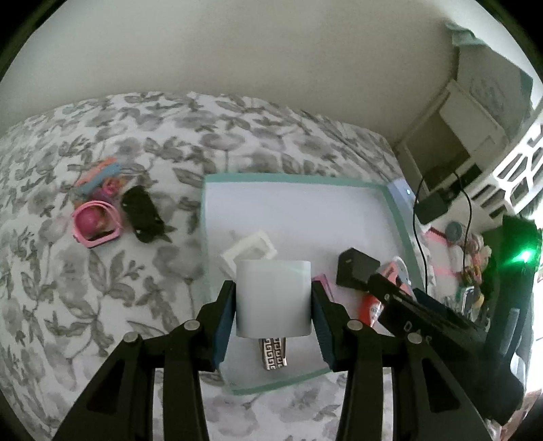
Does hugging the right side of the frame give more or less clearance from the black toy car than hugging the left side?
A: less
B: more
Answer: B
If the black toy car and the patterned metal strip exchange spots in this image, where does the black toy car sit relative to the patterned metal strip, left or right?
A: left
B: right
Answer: B
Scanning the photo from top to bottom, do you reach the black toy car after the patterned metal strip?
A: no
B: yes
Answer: A
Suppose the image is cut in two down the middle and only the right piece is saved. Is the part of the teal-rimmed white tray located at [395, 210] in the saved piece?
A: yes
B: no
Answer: A
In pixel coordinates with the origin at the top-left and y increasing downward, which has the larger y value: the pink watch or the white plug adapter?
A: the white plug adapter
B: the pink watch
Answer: A
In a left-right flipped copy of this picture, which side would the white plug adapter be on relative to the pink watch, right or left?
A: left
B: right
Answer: A
